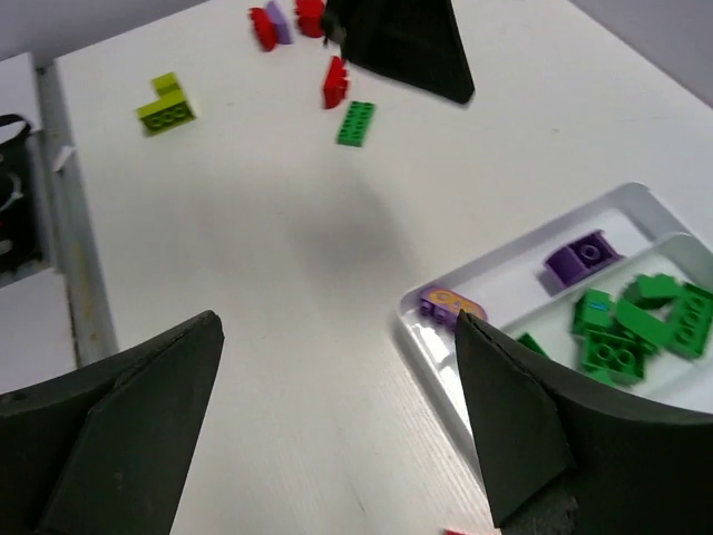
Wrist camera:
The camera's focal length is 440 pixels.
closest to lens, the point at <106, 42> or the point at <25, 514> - The point at <25, 514>.
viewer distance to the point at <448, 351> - 0.393 m.
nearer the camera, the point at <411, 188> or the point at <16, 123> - The point at <411, 188>.
